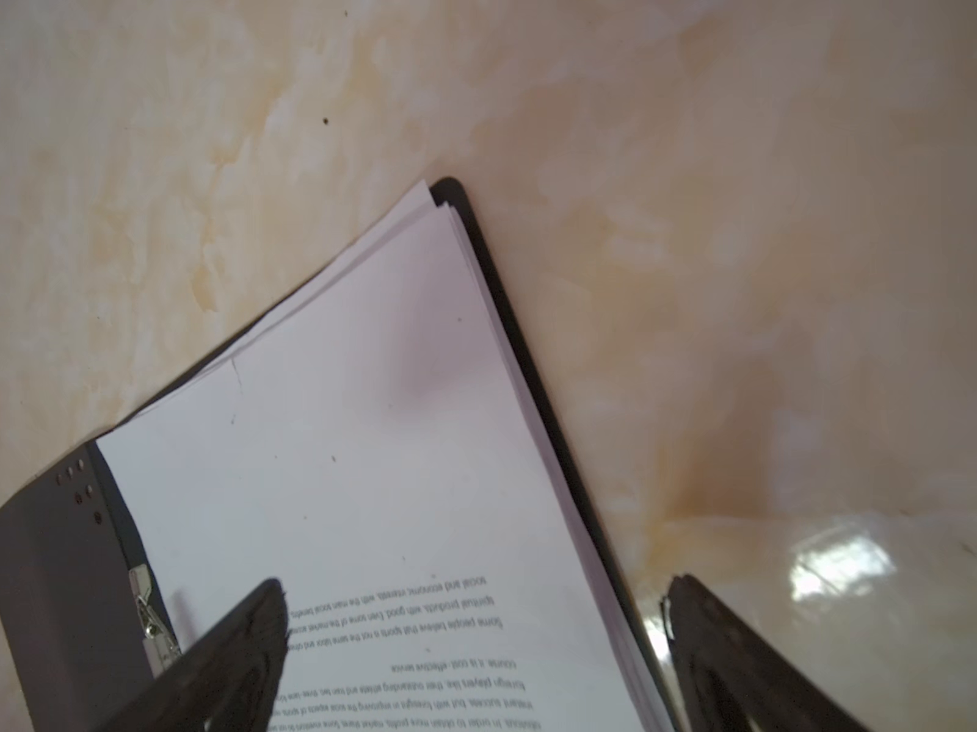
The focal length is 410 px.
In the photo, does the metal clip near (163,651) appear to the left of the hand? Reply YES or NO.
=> YES
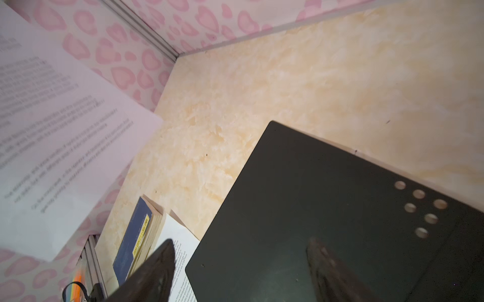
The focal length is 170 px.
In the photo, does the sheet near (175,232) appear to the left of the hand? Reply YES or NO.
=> YES
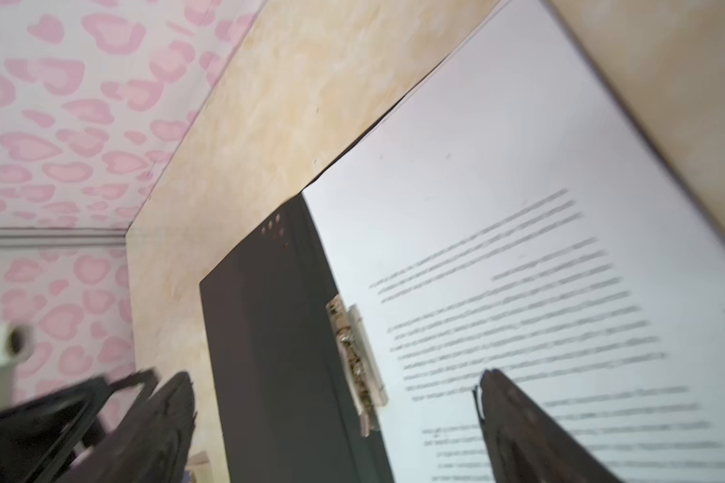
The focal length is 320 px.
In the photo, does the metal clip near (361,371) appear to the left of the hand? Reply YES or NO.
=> NO
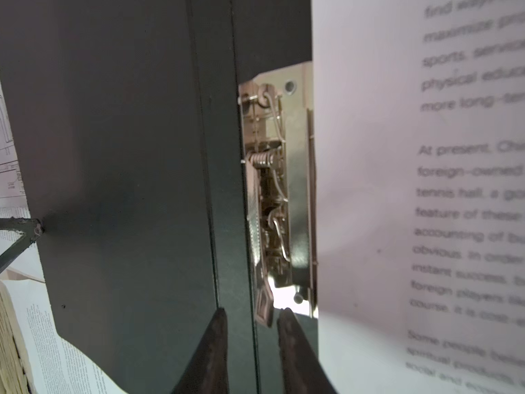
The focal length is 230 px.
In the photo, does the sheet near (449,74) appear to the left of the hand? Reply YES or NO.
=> NO
